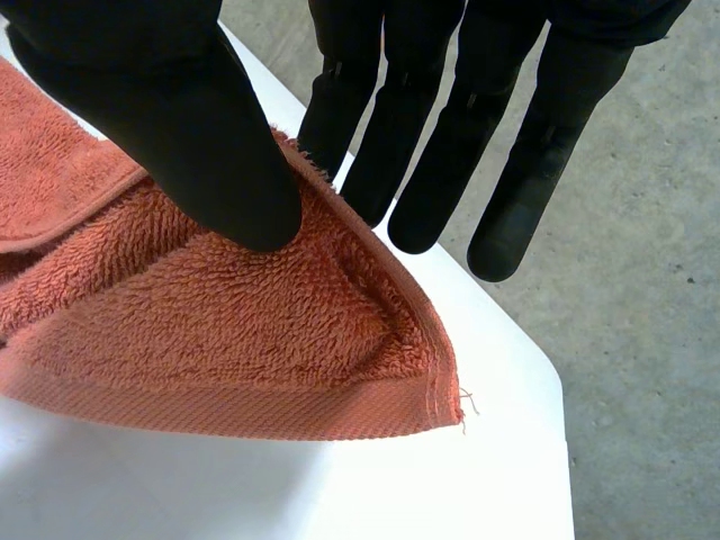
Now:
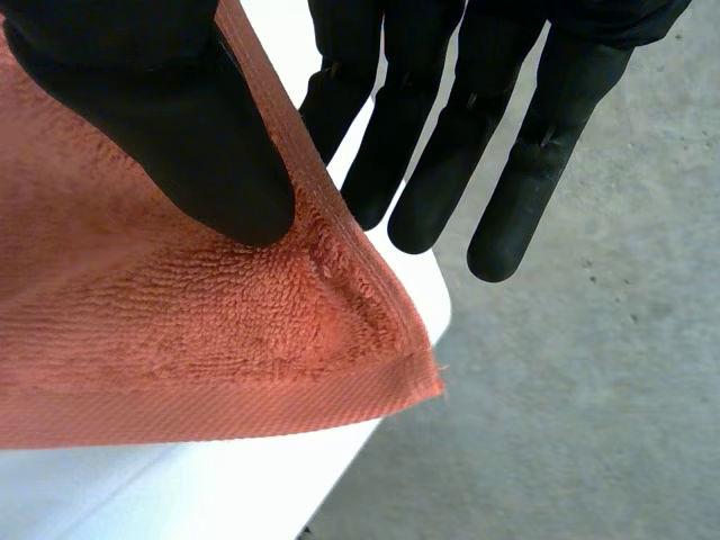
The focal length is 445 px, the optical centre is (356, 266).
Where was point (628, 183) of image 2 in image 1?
[682, 177]
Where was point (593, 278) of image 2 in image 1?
[690, 279]
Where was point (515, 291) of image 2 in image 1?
[614, 324]
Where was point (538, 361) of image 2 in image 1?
[672, 387]
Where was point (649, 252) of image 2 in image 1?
out of view
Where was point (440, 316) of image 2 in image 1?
[551, 379]
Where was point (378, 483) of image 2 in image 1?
out of view
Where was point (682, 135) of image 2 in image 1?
[714, 114]
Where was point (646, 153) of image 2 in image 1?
[686, 143]
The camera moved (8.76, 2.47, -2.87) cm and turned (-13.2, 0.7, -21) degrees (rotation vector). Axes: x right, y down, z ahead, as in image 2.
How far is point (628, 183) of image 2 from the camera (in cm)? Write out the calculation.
Match in image 1: (682, 177)
Lens distortion: small
Without the rotation = (682, 177) rotated by (13.2, -0.7, 21) degrees = (717, 198)
Shift in x = 717 − 628 = 89 px
Pixels from centre = 717 − 356 = 361 px
Depth = (focal length × move right − pixels from centre × move ahead) ÷ shift = (445 × 8.76 − 361 × (-2.87)) ÷ 89 = (3898.2 − (-1036.07)) ÷ 89 = 4934.27 ÷ 89 = 55.4 cm
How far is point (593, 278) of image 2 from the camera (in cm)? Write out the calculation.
Match in image 1: (690, 279)
Lens distortion: small
Without the rotation = (690, 279) rotated by (13.2, -0.7, 21) degrees = (670, 295)
Shift in x = 670 − 593 = 77 px
Pixels from centre = 670 − 356 = 314 px
Depth = (focal length × move right − pixels from centre × move ahead) ÷ shift = (445 × 8.76 − 314 × (-2.87)) ÷ 77 = (3898.2 − (-901.18)) ÷ 77 = 4799.38 ÷ 77 = 62.3 cm
